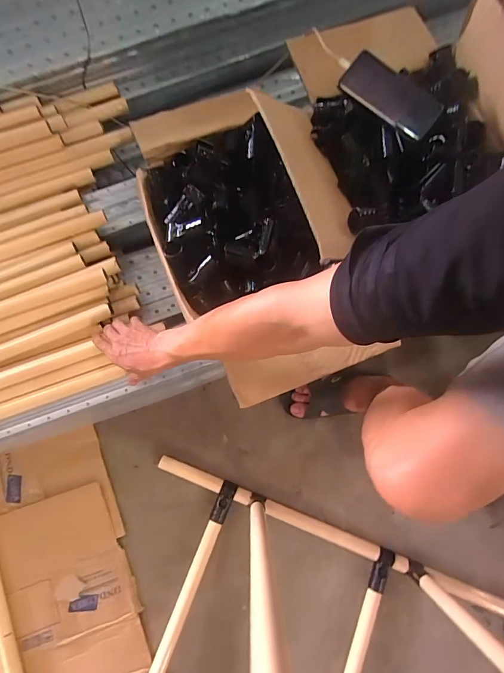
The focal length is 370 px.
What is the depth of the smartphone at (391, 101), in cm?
60.4
